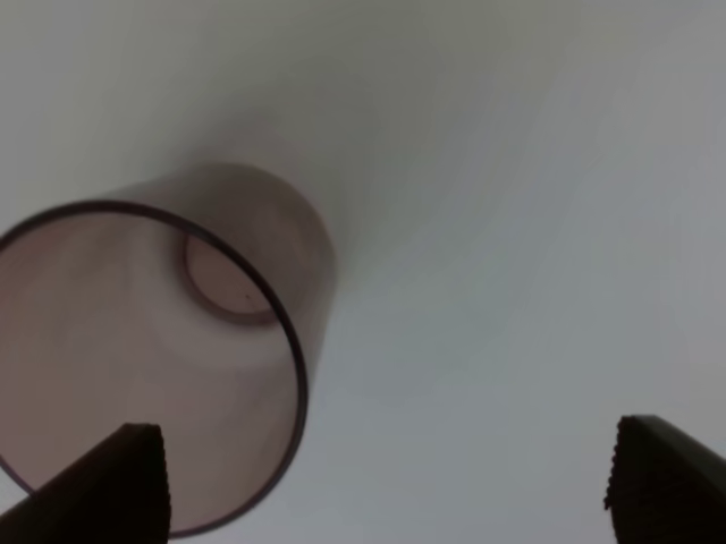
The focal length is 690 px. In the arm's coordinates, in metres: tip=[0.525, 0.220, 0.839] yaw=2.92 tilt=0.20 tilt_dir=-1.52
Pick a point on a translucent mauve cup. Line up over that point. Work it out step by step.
Translucent mauve cup: at (165, 300)
Going straight down, the gripper lands at: (394, 301)
Offset right in the image: about -0.075 m
Offset up in the image: about 0.001 m
Image right, in the arm's axes = (cos(yaw), sin(yaw)) = (cos(2.92), sin(2.92)) = (-0.976, 0.220)
Image up, in the arm's axes = (-sin(yaw), cos(yaw)) = (-0.220, -0.976)
Move = offset right * image right + offset up * image up = -0.075 * (-0.976, 0.220) + 0.001 * (-0.220, -0.976) = (0.073, -0.017) m
Goal = tip + move = (0.525, 0.220) + (0.073, -0.017) = (0.598, 0.203) m
Length of the move = sqrt(0.073^2 + (-0.017)^2) = 0.075 m
Already lined up (within 0.02 m)? 0.075 >= 0.02, so no
